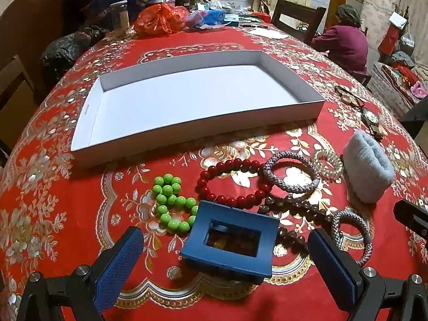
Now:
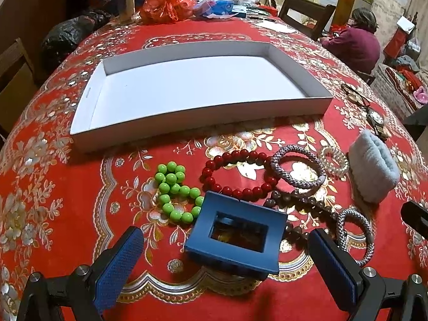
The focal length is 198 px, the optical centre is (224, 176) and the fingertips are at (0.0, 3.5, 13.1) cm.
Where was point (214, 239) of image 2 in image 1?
[209, 245]
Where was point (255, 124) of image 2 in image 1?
[248, 133]
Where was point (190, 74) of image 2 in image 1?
[185, 87]
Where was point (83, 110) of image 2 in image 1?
[83, 127]
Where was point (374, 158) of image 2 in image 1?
[367, 158]
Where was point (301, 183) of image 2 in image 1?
[294, 188]
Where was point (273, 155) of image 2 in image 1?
[266, 162]
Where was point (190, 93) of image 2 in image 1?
[185, 105]
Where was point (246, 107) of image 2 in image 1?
[240, 116]
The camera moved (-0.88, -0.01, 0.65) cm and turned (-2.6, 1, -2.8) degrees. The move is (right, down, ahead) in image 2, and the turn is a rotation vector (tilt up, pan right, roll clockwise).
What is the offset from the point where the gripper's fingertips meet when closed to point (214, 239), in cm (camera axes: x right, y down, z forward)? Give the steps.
Match in image 1: (209, 245)
Lens distortion: small
With the camera's turn undone = (209, 245) rotated by (2.6, -1, 2.8) degrees = (203, 234)
Shift in x = 203 - 214 = -11 px
Pixels from centre = 203 - 224 = -21 px
Depth = (focal length * move right - pixels from centre * move ahead) / shift = (198 * (-0.88) - (-21) * 0.65) / (-11) = (-174.24 - (-13.65)) / (-11) = -160.59 / (-11) = 14.6 cm
Right of the camera = (x - centre x) * depth / focal length = (214 - 224) * 14.6 / 198 = -0.7 cm
Down from the camera = (y - centre y) * depth / focal length = (239 - 176) * 14.6 / 198 = 4.6 cm
From the fingertips = (right, down, depth) - fingertips = (-0.7, 4.6, 14.6) - (0.0, 3.5, 13.1) = (-0.7, 1.1, 1.5) cm
If I closed now, would that point be between the fingertips? maybe
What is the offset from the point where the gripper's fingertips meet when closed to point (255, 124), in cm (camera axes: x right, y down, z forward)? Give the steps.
Match in image 1: (248, 133)
Lens distortion: small
With the camera's turn undone = (248, 133) rotated by (2.6, -1, 2.8) degrees = (247, 125)
Shift in x = 247 - 255 = -8 px, too small to triangulate
Estimated depth: about 23.0 cm
Right of the camera: about 3.6 cm
Down from the camera: about -6.2 cm
From the fingertips = (right, down, depth) - fingertips = (3.6, -6.2, 23.0) - (0.0, 3.5, 13.1) = (3.6, -9.7, 9.9) cm
If I closed now, would that point be between the fingertips? no
